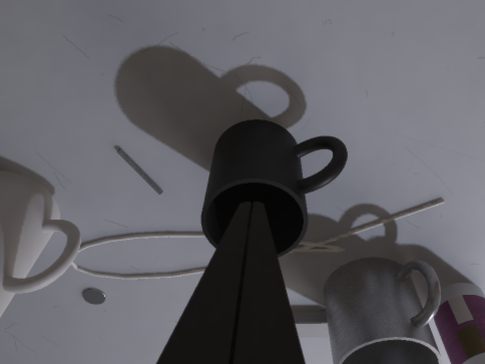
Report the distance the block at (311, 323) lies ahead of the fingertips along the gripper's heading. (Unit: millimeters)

176 mm.

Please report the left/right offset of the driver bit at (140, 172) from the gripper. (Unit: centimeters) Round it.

11 cm to the left.

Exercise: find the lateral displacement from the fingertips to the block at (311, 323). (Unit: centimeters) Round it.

4 cm to the right.

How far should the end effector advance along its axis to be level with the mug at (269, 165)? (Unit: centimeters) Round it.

13 cm.

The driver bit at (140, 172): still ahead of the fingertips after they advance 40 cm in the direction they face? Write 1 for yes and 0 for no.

0

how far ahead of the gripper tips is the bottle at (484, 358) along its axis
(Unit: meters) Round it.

0.12 m.

